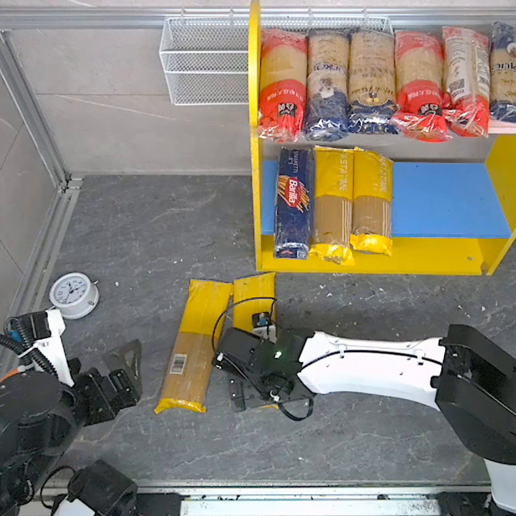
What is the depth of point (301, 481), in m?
0.797
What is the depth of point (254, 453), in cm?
81.9
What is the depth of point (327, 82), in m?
0.752
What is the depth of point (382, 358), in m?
0.538
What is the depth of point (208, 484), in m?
0.798
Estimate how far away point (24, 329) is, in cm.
51.1
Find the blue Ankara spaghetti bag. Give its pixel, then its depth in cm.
(515, 48), 82.0 cm
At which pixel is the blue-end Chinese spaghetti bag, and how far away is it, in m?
(373, 110), 0.704 m
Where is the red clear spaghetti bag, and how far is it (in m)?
(283, 58), 0.794 m
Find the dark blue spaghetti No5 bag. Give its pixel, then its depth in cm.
(295, 185), 95.9 cm
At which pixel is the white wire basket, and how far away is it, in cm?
(205, 63), 90.7 cm
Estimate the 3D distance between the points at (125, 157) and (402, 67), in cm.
74.2
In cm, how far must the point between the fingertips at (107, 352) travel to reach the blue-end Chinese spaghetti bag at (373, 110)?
50.2
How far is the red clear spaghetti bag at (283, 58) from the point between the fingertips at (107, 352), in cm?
52.4
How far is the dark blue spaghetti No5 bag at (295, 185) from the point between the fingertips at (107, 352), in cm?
48.1
